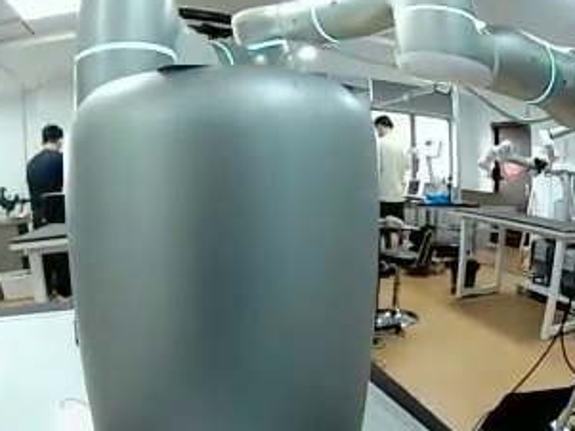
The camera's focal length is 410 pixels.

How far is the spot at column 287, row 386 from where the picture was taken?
6.1 cm or so.
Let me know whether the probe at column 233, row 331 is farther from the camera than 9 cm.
No
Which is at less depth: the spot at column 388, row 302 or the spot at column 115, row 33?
It's the spot at column 115, row 33.
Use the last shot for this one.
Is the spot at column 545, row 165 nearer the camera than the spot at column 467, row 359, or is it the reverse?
the spot at column 467, row 359
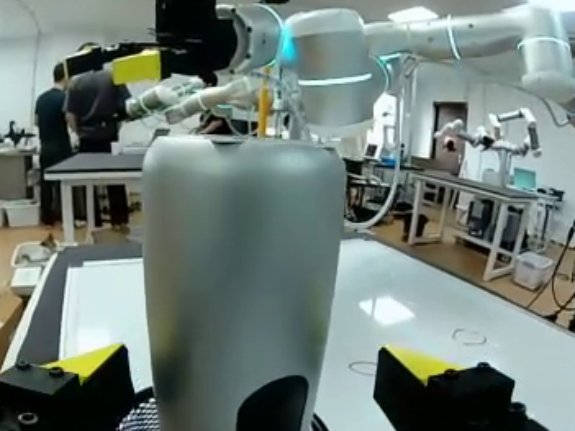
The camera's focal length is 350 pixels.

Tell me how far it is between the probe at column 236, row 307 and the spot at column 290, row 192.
That's roughly 2.5 cm.
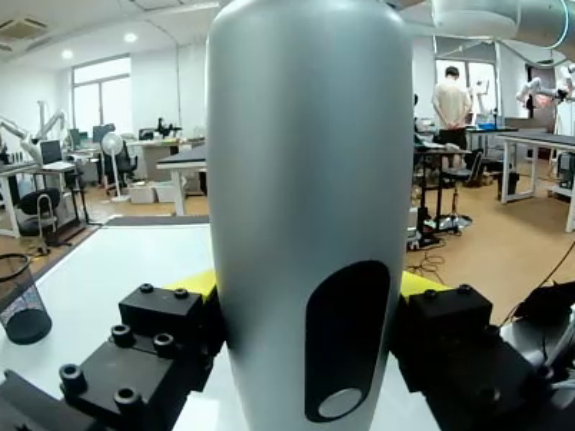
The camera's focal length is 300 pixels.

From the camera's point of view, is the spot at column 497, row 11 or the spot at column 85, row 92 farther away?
The spot at column 85, row 92 is the farther one.
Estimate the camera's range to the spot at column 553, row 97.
210.2 cm or so.
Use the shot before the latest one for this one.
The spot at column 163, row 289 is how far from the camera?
Roughly 7.0 cm.
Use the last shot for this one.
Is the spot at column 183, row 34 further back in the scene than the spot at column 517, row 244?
Yes
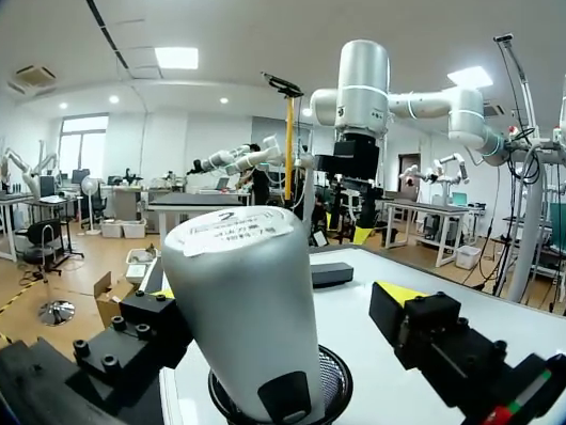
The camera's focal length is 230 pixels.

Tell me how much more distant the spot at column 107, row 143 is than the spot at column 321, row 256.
by 325.5 cm
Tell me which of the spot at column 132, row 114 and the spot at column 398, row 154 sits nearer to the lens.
The spot at column 132, row 114 is in front.
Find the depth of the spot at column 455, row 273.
210.3 cm.
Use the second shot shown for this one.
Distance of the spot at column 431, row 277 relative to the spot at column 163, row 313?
Somewhere around 55.8 cm.
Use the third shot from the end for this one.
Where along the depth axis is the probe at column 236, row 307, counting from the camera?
Somewhere near 6.8 cm.
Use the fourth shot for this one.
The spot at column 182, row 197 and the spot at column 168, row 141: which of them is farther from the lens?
The spot at column 168, row 141 is further.
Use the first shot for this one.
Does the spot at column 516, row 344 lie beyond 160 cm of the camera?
Yes
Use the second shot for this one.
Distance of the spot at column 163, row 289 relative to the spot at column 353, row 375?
approx 26.6 cm
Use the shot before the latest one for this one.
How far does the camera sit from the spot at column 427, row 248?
208.1 cm or so.
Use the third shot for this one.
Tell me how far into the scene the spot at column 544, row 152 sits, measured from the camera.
Looks like 391.3 cm.
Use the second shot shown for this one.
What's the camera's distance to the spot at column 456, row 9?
Looks like 307.2 cm.
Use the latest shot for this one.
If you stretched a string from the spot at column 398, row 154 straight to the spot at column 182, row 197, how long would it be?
My estimate is 564.6 cm.
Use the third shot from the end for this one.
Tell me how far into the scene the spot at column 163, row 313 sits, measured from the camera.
Somewhere near 7.2 cm.
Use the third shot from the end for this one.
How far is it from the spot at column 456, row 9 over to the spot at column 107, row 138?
Best guess: 381.6 cm.
